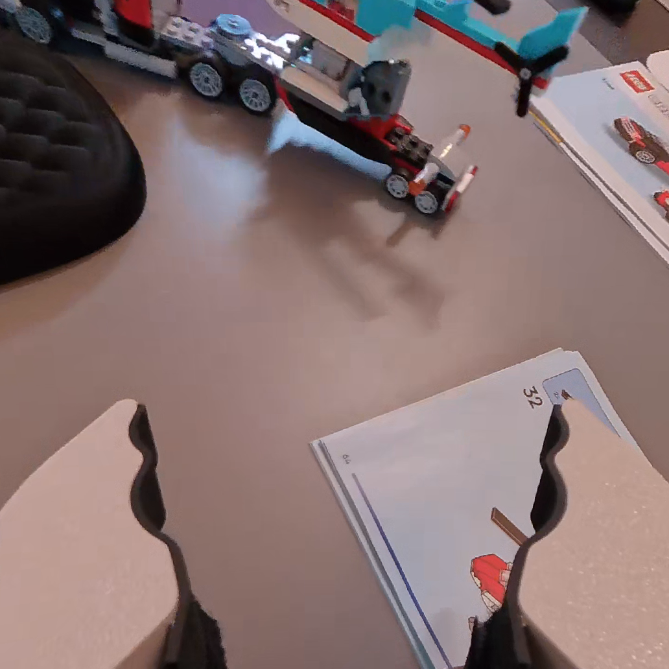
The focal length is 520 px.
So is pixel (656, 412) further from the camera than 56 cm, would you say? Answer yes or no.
No.
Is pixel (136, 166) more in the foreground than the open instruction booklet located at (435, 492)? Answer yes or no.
No.
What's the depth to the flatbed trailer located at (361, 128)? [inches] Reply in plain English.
The camera sees the flatbed trailer located at (361, 128) at a depth of 10.3 in.
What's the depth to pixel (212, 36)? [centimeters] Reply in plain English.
Pixel (212, 36) lies at roughly 28.1 cm from the camera.
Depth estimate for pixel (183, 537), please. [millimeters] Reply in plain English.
Pixel (183, 537) has a depth from the camera of 159 mm.
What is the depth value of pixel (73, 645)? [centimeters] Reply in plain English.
Pixel (73, 645) is at a depth of 6.2 cm.
